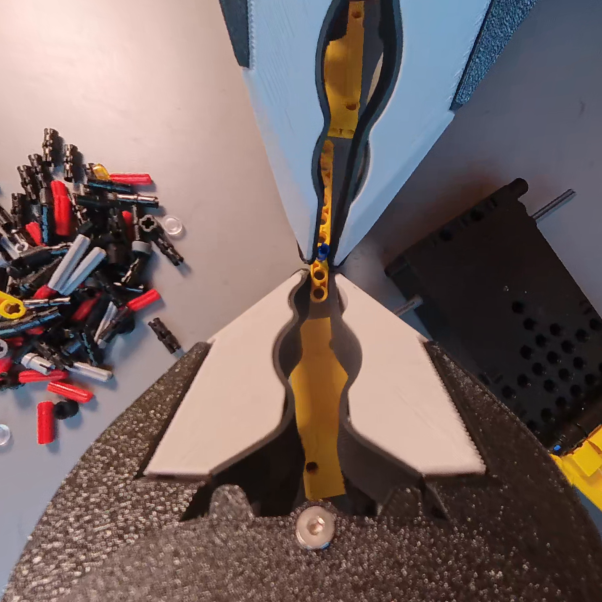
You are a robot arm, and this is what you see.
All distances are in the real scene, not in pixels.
straight-line distance the spot at pixel x=222, y=302 to the spot at pixel x=547, y=343: 137 mm
3D dist the spot at pixel x=523, y=286 to the spot at pixel x=375, y=199: 73 mm
closest between the spot at pixel x=523, y=286 and the spot at pixel x=19, y=187: the spot at pixel x=523, y=286
depth to the spot at pixel x=64, y=421: 143 mm
